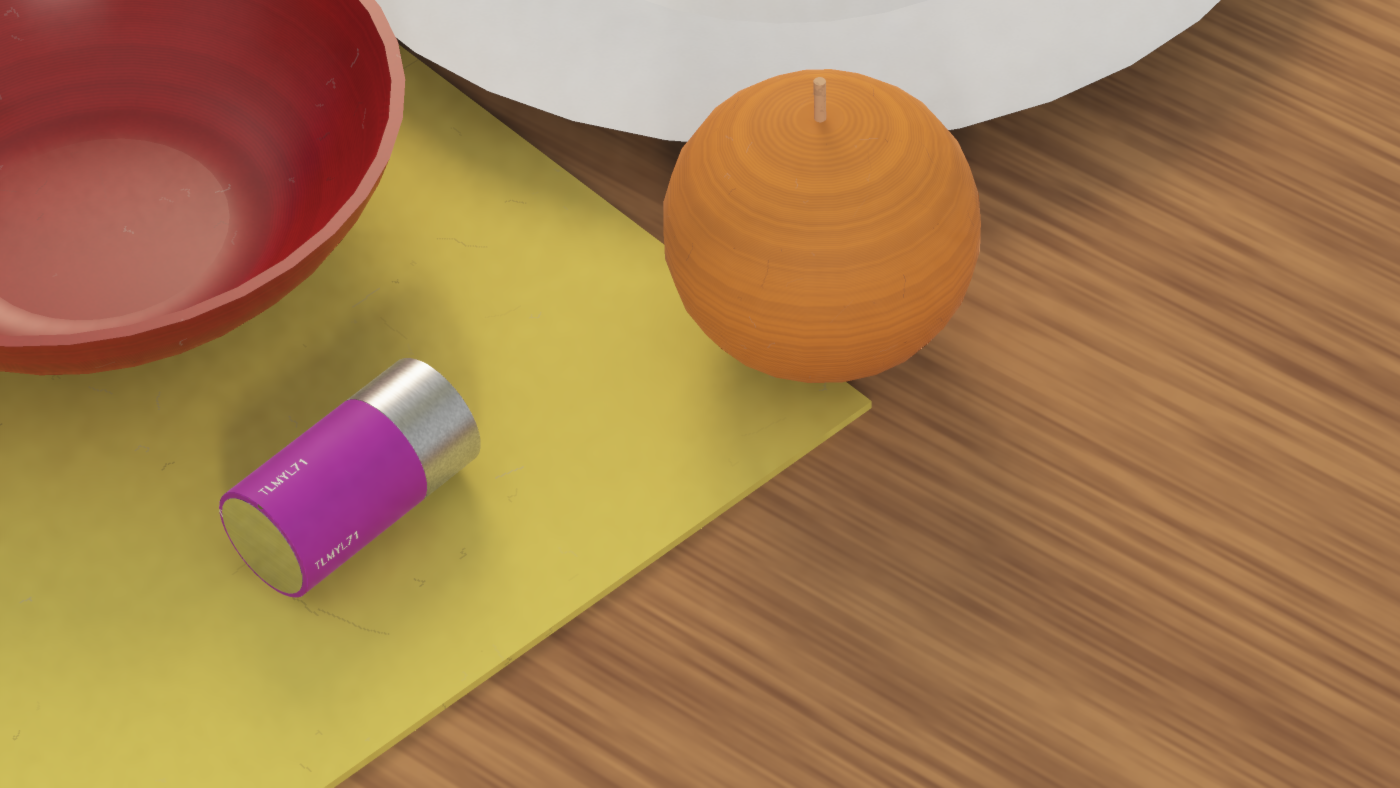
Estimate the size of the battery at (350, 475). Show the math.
Physical span: about 5.5 cm
Opposite edges: (244, 559), (457, 391)
Apparent span = sqrt((457 - 244)^2 + (559 - 391)^2) = 271 px
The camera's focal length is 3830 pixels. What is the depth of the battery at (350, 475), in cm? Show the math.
Depth = focal length * physical span / apparent span = 3830 * 5.5 / 271 = 77.7 cm
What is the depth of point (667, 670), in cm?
76.7
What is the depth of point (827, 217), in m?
0.773
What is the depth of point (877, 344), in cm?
78.6
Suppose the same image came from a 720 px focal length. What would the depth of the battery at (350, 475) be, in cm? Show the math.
Depth = focal length * physical span / apparent span = 720 * 5.5 / 271 = 14.6 cm
